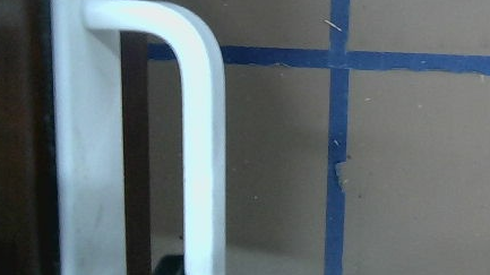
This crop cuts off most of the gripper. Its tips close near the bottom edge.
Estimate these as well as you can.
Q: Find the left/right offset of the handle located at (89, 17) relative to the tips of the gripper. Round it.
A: Left: 7 centimetres
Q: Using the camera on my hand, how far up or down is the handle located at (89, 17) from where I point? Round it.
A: Up: 7 centimetres
